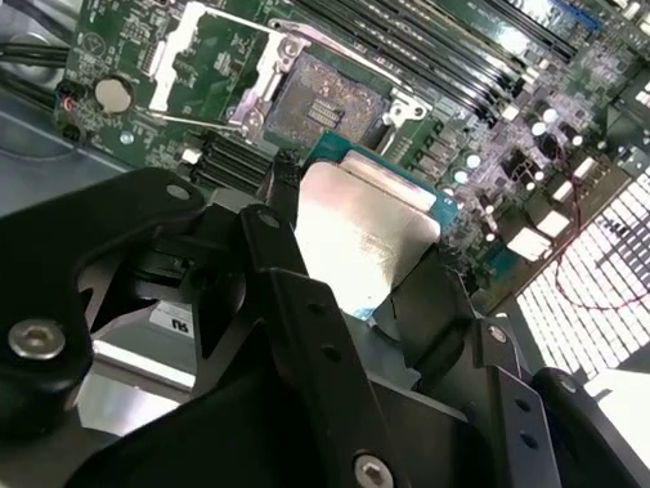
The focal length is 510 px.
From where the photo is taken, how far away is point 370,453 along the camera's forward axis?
2.47 inches

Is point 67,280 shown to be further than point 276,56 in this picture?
No

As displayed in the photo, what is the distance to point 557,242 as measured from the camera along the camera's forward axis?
1.051 feet

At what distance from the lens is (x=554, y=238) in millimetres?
319

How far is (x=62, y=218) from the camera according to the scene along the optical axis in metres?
0.081

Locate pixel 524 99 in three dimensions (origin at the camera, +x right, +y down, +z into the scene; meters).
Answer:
(0.109, -0.079, 0.283)

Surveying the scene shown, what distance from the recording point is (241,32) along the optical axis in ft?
0.923

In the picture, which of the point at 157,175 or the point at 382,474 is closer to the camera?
the point at 382,474

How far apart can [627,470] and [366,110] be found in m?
0.245

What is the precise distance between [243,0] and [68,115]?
12.7 cm

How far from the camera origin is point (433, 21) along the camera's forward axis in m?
0.275

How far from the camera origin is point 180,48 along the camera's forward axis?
244 mm

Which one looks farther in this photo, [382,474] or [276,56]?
[276,56]

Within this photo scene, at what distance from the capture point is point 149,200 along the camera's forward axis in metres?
0.096

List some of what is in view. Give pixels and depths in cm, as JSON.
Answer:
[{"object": "cover", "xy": [182, 45], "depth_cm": 24.3}, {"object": "cpu", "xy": [366, 242], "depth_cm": 15.0}]

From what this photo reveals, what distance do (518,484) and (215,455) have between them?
4.3cm

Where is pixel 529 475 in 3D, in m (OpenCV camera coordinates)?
(0.030, 0.034, 0.074)
